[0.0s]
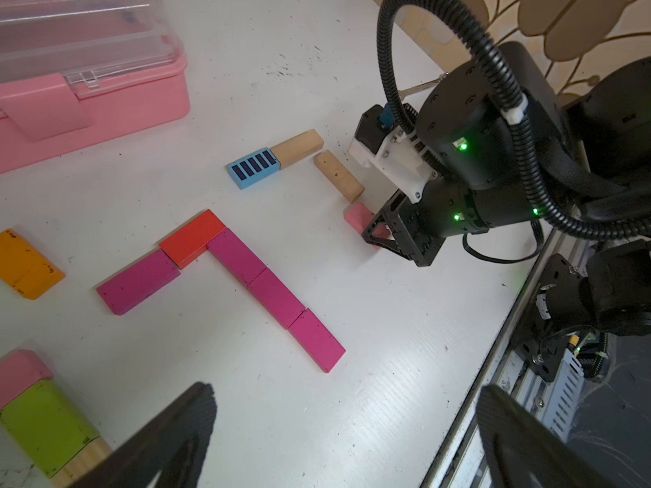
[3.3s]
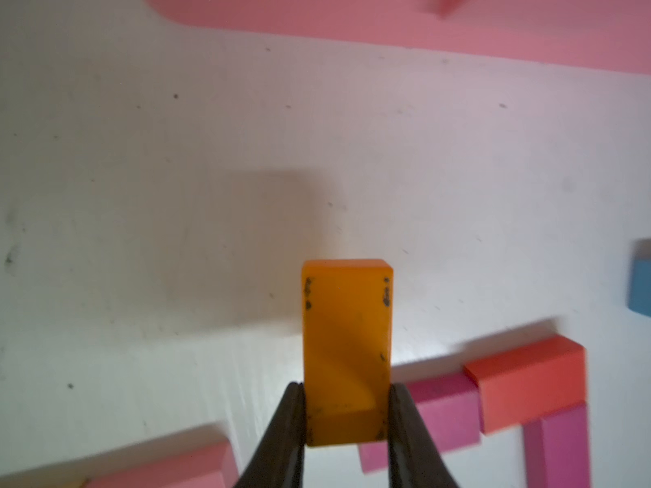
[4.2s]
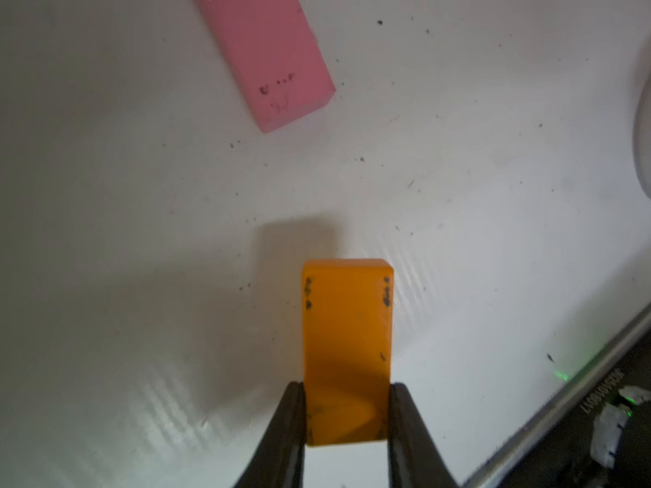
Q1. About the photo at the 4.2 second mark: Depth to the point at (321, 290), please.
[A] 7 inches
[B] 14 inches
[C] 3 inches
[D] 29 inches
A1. C

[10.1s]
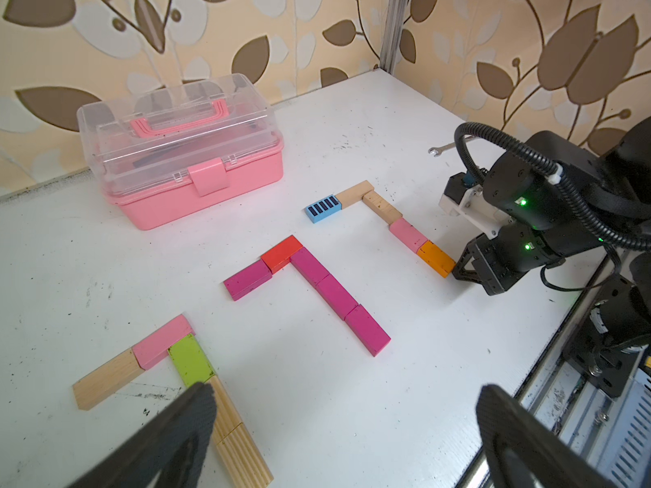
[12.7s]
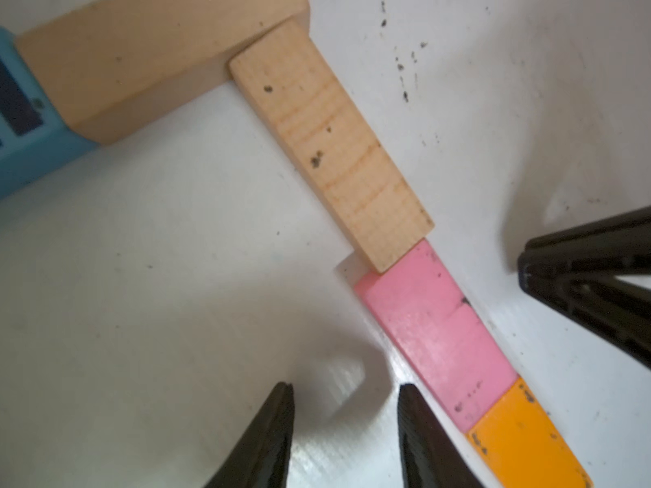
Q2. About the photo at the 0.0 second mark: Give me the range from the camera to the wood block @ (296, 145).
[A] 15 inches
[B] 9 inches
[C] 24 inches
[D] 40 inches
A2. A

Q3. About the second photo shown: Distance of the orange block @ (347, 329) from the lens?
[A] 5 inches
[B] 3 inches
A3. B

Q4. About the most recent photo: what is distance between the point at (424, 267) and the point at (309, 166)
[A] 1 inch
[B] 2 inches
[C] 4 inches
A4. B

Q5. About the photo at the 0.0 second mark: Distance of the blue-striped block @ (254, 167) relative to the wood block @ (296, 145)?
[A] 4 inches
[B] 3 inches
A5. B

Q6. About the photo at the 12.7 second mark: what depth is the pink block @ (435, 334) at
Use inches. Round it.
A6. 3 inches.

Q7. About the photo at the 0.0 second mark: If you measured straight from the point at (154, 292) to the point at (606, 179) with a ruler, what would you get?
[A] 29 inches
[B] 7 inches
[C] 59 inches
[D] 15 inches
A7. D

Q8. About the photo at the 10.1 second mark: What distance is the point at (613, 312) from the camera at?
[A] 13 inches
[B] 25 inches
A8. A

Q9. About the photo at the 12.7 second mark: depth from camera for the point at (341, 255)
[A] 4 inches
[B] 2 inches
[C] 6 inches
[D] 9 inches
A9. A

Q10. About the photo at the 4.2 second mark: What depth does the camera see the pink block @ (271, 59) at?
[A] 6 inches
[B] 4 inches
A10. B

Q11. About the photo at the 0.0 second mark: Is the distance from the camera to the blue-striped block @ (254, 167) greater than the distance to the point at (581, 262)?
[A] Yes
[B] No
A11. B

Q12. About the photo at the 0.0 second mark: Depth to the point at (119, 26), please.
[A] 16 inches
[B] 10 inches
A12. B

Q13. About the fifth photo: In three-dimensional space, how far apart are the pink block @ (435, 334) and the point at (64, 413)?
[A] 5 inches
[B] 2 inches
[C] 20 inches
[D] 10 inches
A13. A

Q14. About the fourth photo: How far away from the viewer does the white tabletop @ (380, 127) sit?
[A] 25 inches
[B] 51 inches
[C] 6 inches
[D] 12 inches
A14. A

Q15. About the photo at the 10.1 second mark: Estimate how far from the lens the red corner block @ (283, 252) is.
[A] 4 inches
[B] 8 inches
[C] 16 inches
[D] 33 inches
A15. C

